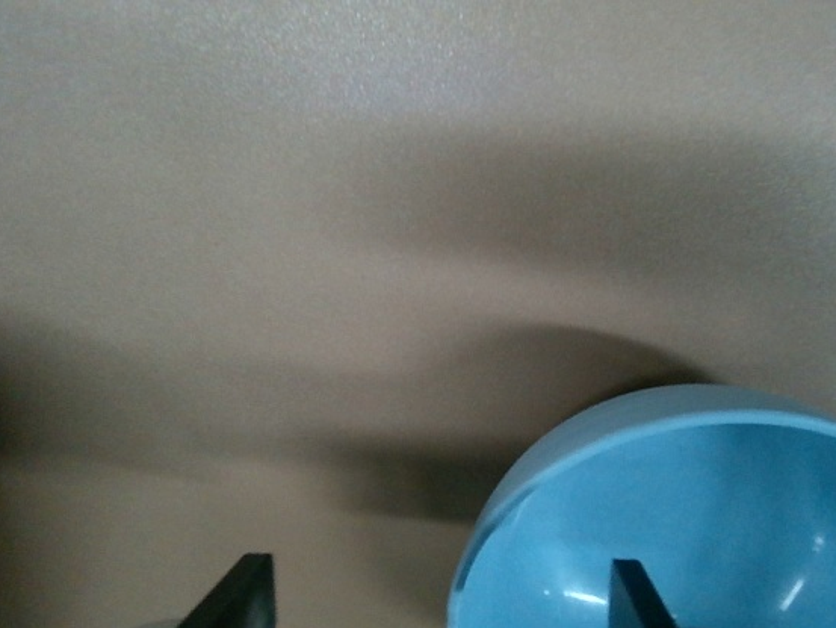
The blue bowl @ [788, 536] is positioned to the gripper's right.
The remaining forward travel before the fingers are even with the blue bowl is 1.2 in.
